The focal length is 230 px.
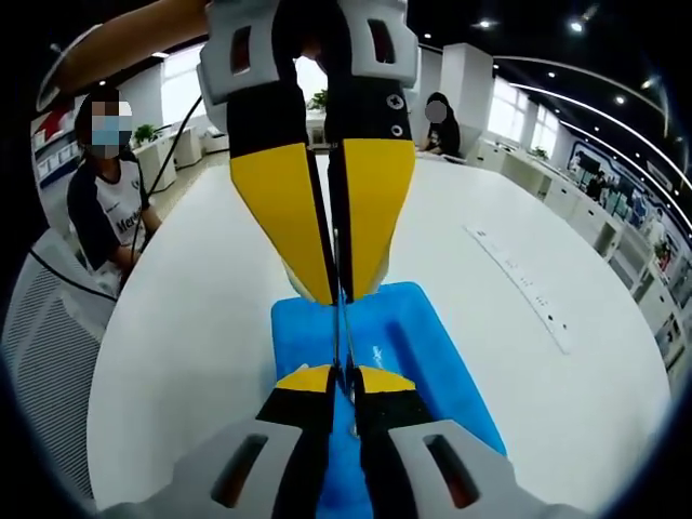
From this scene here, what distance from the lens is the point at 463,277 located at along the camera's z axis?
27.9cm

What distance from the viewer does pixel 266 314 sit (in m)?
0.22

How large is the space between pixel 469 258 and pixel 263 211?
1.073ft

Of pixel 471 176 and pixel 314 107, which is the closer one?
pixel 471 176

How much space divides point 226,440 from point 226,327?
0.18 meters

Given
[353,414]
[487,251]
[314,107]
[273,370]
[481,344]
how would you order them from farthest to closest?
1. [314,107]
2. [487,251]
3. [481,344]
4. [273,370]
5. [353,414]

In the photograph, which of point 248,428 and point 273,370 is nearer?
point 248,428

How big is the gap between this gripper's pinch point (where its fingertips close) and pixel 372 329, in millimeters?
84

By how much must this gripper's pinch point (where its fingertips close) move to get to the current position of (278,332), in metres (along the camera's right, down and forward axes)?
(-0.054, -0.013, 0.027)

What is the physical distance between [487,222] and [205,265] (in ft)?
1.67

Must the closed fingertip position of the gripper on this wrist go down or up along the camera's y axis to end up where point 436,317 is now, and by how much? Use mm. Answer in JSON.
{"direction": "up", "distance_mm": 22}

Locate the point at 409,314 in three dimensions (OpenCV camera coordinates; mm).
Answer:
(53, 43, 193)

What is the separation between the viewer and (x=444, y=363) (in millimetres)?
147

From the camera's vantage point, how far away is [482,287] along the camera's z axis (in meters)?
0.27

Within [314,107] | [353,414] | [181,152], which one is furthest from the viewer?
[181,152]

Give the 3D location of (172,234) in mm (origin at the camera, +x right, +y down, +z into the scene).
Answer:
(-308, -53, 312)

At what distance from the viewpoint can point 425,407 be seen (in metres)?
0.07

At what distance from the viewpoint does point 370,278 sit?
0.222 feet

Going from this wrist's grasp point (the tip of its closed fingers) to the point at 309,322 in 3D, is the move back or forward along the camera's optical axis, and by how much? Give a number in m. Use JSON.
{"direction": "forward", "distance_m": 0.054}

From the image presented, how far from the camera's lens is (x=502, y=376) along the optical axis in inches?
6.72

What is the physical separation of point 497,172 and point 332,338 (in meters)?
3.12

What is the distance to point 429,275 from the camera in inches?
10.94

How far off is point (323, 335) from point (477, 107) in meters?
4.64

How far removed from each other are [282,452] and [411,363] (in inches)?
6.28

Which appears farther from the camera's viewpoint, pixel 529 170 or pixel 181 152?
pixel 181 152

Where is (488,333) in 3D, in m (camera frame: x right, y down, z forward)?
(0.155, 0.077, 0.212)

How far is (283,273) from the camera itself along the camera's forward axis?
264 millimetres
